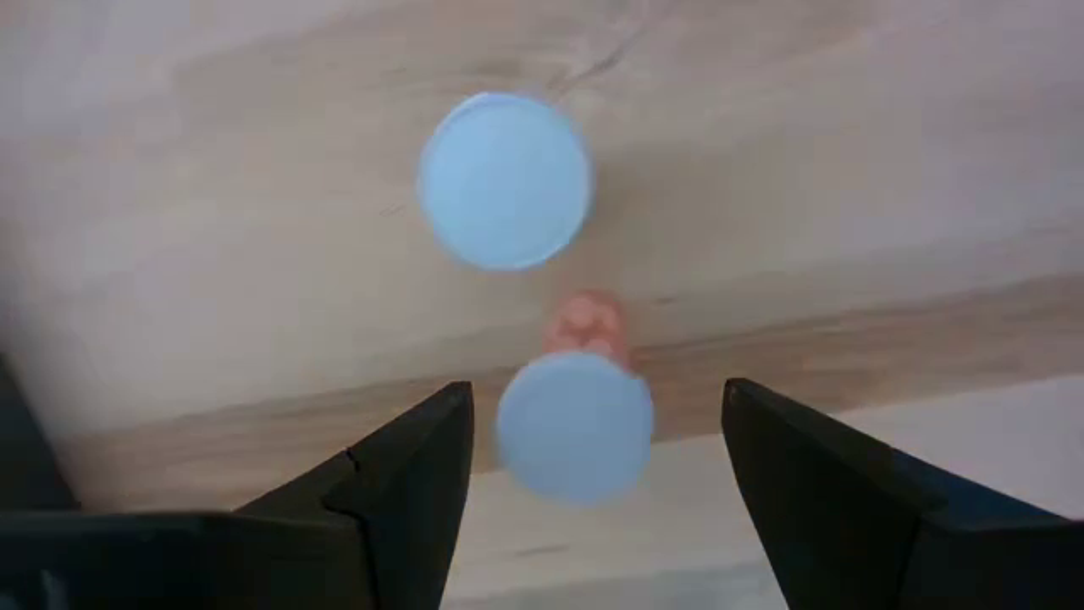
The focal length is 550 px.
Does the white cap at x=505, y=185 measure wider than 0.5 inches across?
yes
